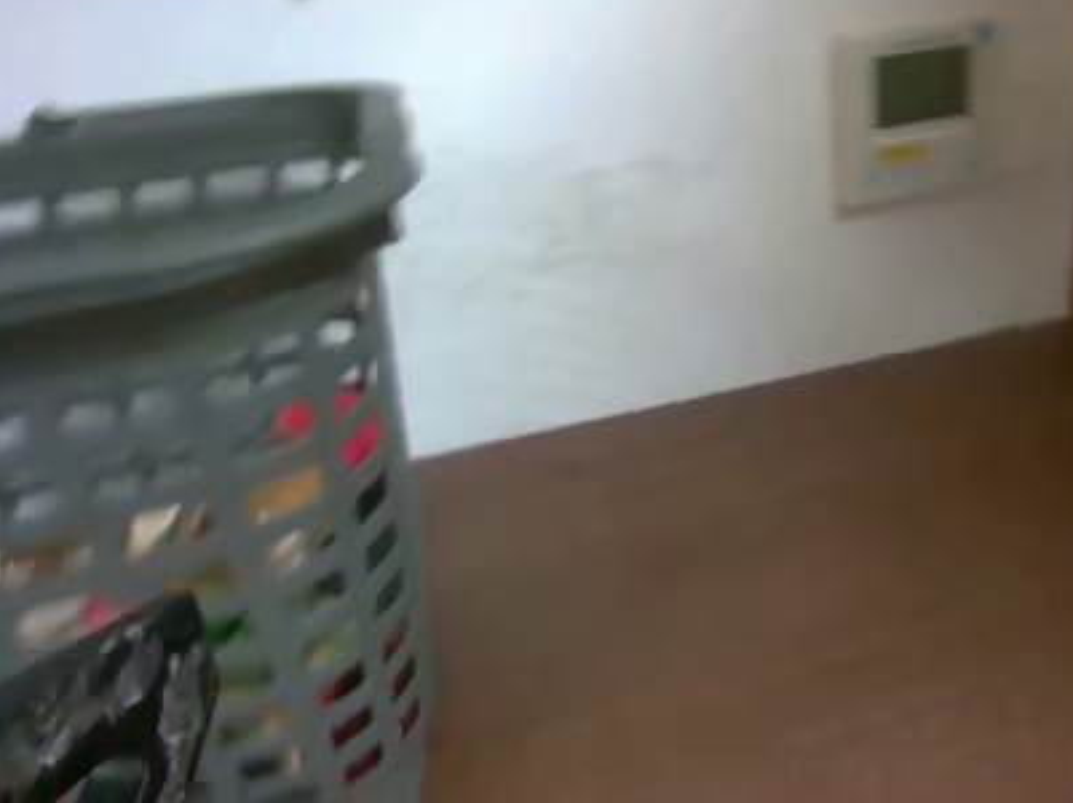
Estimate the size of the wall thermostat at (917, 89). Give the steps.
Physical span ≈ 12.2 cm
Endpoints: (917, 30), (917, 196)
Apparent span = 196 − 30 = 166 px
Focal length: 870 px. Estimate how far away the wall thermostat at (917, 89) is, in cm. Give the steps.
Distance from the camera = focal length × physical span / apparent span = 870 × 12.2 / 166 = 63.9 cm
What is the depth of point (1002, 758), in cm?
37.6
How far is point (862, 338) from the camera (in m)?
0.714
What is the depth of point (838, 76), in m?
0.615
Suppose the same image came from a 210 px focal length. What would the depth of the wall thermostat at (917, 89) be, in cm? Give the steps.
Distance from the camera = focal length × physical span / apparent span = 210 × 12.2 / 166 = 15.4 cm
